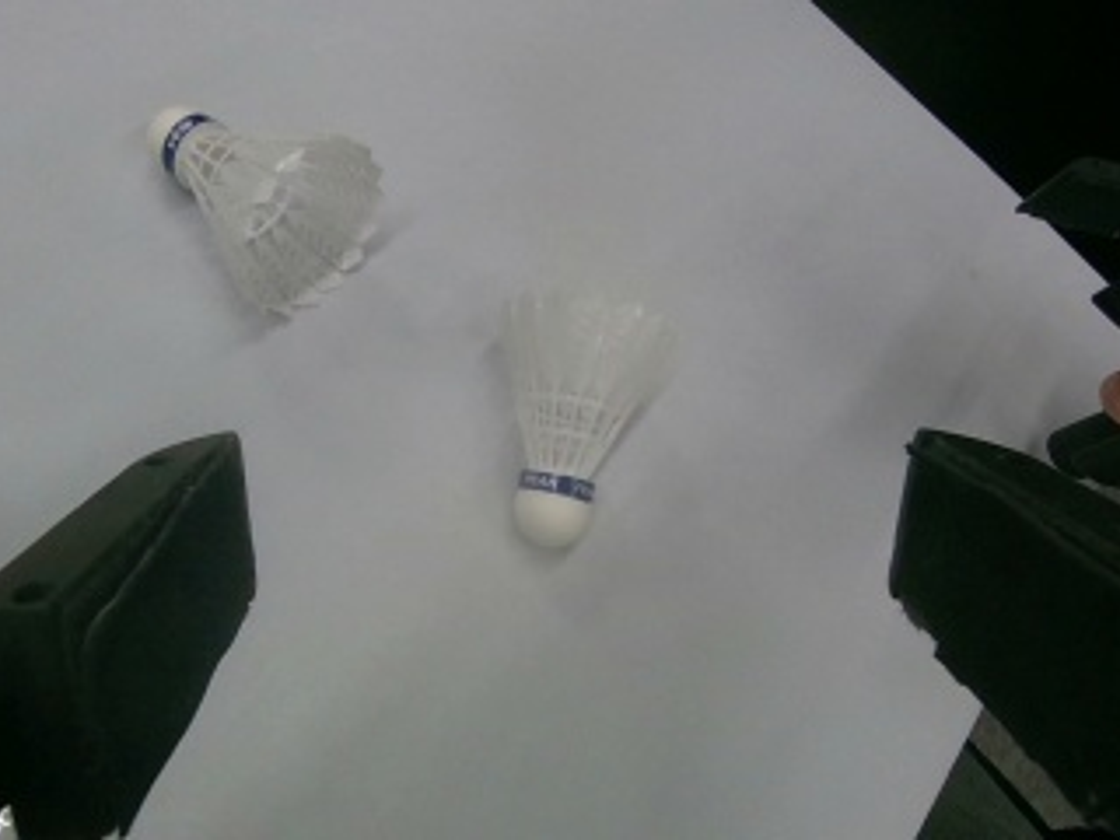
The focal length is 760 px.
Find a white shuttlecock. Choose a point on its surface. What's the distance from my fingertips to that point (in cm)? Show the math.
Where the fingertips would meet: at (562, 471), depth: about 11.4 cm
White shuttlecock: at (288, 194), depth: about 22.9 cm
Forward = object depth - fingertip depth = 22.9 - 11.4 = 11.5 cm
Right of the fingertips: about -7.3 cm
Down from the fingertips: about -7.6 cm
Total distance = sqrt(forward^2 + right^2 + down^2) = sqrt(11.5^2 + (-7.3)^2 + (-7.6)^2) = 15.6 cm
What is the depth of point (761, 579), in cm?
28.7
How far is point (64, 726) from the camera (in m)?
0.063
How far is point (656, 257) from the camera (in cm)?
33.4
